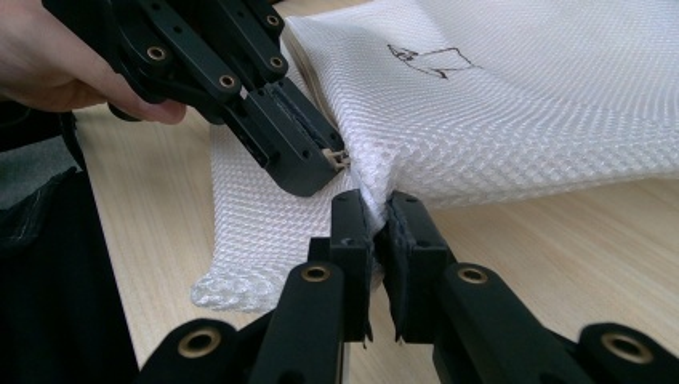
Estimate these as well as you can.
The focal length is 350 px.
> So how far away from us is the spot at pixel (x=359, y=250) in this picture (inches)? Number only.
2.8
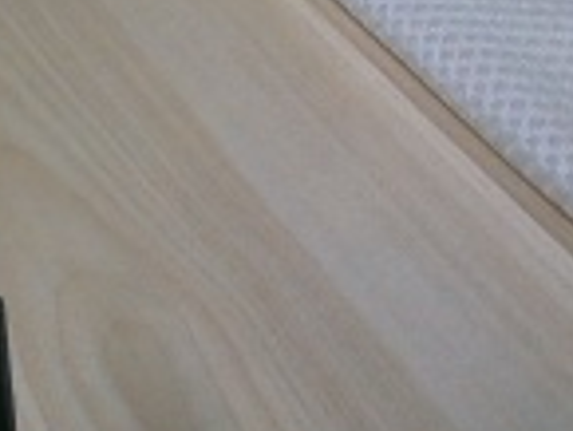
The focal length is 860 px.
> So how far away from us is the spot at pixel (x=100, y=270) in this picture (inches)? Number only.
6.1
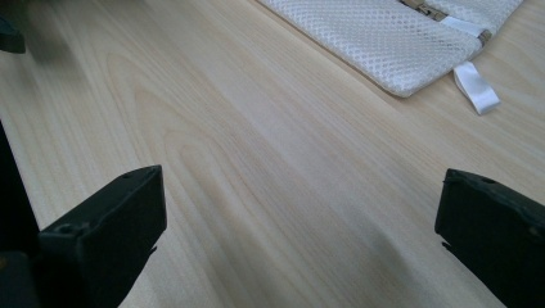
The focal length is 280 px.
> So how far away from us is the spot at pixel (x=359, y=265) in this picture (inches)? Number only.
4.3
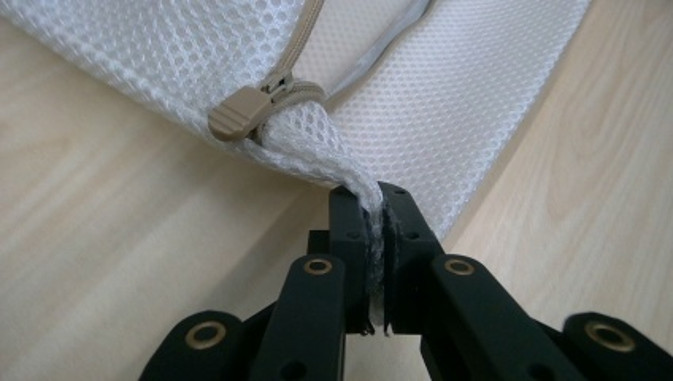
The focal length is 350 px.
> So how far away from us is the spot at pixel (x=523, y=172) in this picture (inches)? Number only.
5.9
